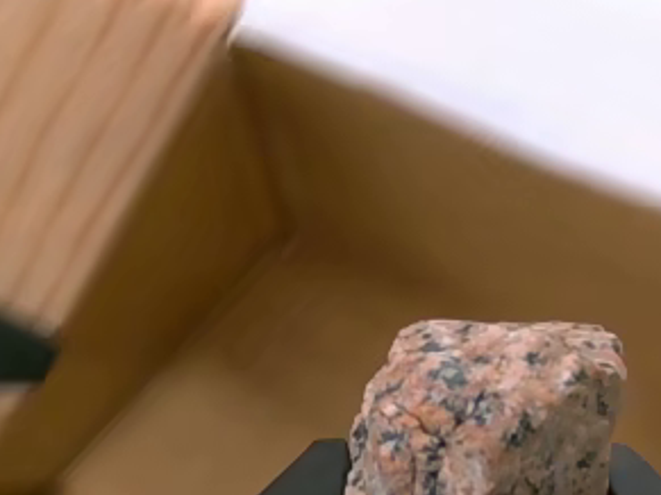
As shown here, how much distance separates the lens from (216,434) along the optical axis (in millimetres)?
322

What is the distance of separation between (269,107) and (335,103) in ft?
0.114

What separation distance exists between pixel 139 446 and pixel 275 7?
27.0 cm

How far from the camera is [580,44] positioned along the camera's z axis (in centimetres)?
44.1

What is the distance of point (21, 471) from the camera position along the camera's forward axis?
0.303 meters

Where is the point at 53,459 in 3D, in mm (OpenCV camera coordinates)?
(-98, 76, 314)

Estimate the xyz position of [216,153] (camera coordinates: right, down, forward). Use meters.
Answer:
(-0.040, -0.033, 0.323)

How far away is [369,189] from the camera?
1.042ft

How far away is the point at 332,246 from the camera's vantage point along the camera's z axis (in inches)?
14.31

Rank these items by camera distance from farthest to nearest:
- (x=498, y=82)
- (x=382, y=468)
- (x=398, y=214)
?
(x=498, y=82)
(x=398, y=214)
(x=382, y=468)

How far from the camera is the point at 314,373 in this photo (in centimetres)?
33.3

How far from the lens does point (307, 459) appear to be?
9.8cm

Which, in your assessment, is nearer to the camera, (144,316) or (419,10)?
(144,316)

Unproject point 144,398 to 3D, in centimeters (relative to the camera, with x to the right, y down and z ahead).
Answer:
(-7.0, 5.8, 33.7)

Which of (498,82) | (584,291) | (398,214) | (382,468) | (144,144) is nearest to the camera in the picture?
(382,468)

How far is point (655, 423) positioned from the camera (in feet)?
0.967

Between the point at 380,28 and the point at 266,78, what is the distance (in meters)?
0.180

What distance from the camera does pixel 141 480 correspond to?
0.314 meters

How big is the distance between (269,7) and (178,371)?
0.237 metres

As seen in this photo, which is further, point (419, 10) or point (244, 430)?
point (419, 10)

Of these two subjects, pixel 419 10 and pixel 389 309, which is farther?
pixel 419 10

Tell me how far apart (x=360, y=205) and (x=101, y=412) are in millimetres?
121

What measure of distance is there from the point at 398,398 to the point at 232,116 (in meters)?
0.249
